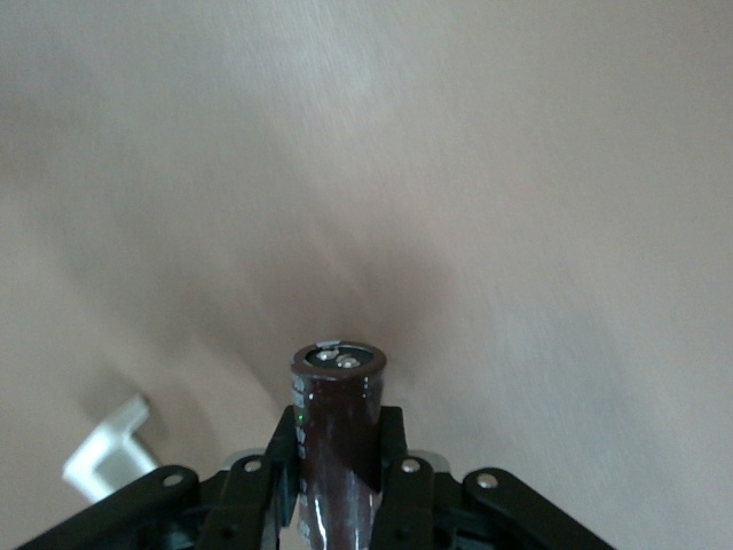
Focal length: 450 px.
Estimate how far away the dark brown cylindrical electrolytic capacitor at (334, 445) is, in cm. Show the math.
True size ≈ 2.5 cm
Endpoints: (297, 445), (379, 445)
Size in the image = 379 − 297 = 82 px
Distance from the camera = focal length × true size / size in the image = 450 × 2.5 / 82 = 13.7 cm
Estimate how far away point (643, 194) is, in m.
0.155
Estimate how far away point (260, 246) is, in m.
0.166
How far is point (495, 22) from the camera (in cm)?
14.6
